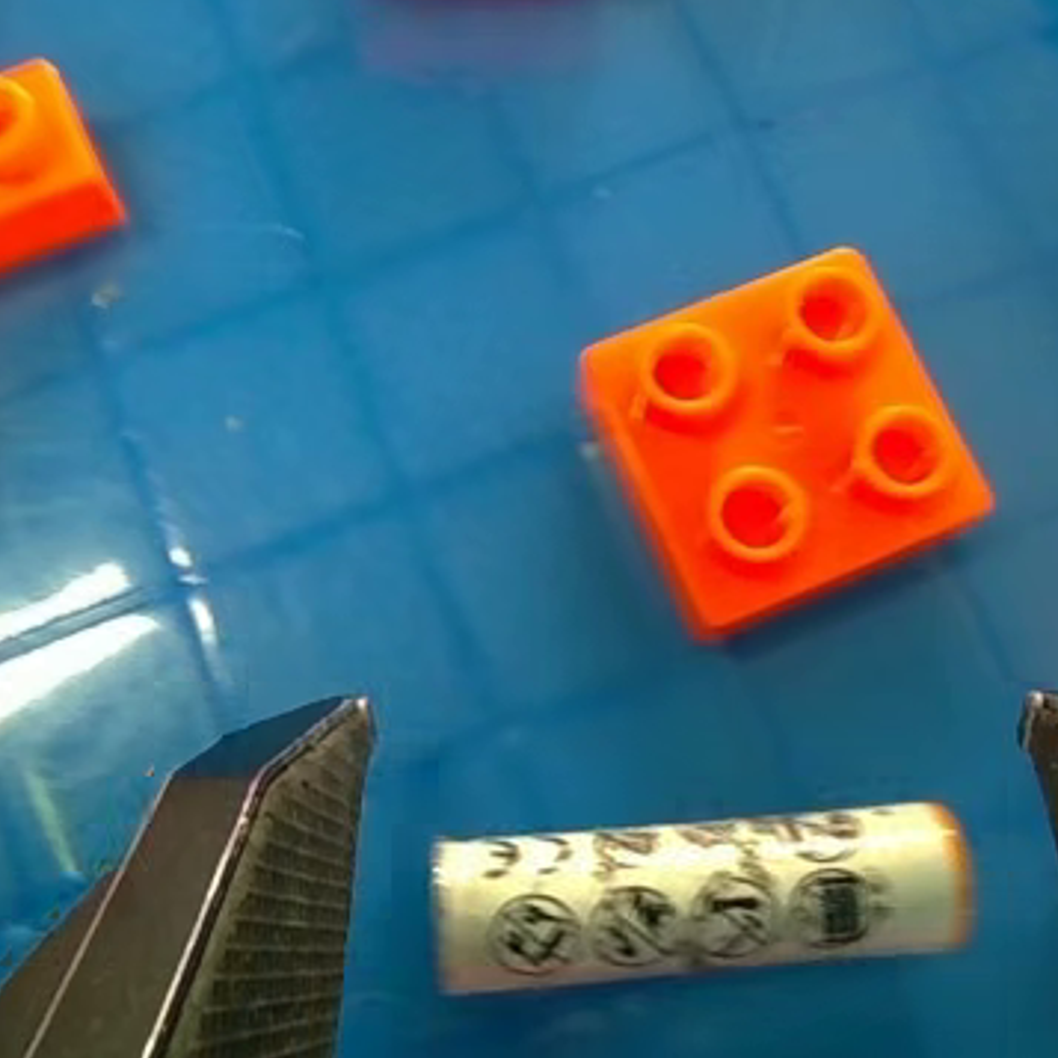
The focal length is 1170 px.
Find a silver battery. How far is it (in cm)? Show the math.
Location: (570, 908)
Endpoints: (438, 919), (969, 875)
Span in the image = √((969 − 438)² + (919 − 875)²) = 533 px
Physical span ≈ 4.9 cm
Distance = focal length × physical span / span in the image = 1170 × 4.9 / 533 = 10.8 cm
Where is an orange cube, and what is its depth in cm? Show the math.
Location: (786, 448)
Endpoints: (634, 503), (926, 371)
Span in the image = √((926 − 634)² + (503 − 371)²) = 320 px
Physical span ≈ 3.3 cm
Distance = focal length × physical span / span in the image = 1170 × 3.3 / 320 = 12.1 cm
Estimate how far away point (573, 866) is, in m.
0.106
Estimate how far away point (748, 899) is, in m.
0.105
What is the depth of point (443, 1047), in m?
0.113
